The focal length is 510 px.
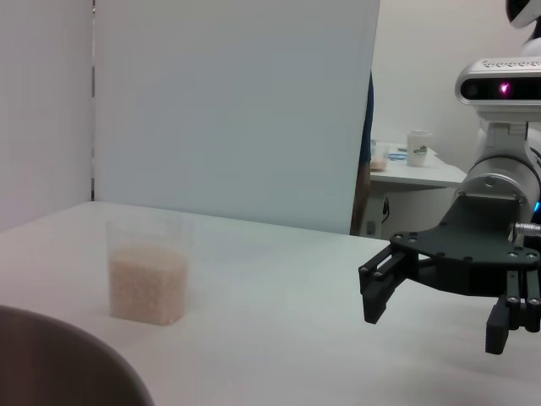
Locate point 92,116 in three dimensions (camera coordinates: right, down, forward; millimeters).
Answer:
(-257, -132, 772)

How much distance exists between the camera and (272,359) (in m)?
0.378

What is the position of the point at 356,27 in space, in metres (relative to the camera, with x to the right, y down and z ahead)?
(0.118, -0.229, 0.668)

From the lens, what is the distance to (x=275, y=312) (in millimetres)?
457

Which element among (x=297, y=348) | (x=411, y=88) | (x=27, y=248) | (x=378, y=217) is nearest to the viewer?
(x=297, y=348)

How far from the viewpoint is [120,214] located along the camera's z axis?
28.88 inches

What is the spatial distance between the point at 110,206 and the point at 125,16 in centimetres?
27.3

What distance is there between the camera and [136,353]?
14.65 inches

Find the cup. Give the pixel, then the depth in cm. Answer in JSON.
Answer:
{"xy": [148, 271], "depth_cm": 40.8}

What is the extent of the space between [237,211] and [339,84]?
232mm

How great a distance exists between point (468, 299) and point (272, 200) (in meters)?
0.309

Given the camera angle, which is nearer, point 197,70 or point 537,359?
point 537,359

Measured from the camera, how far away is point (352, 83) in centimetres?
68.4

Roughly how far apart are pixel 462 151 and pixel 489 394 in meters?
1.983

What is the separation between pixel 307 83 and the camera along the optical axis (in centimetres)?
69.6

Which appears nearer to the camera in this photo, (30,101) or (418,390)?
(418,390)

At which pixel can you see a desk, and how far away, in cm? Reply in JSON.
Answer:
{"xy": [414, 173], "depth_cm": 171.7}

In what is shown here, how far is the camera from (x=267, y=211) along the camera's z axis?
74.8cm

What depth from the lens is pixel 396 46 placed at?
215.9cm

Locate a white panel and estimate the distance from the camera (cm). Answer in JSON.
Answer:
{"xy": [237, 110], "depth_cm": 72.5}
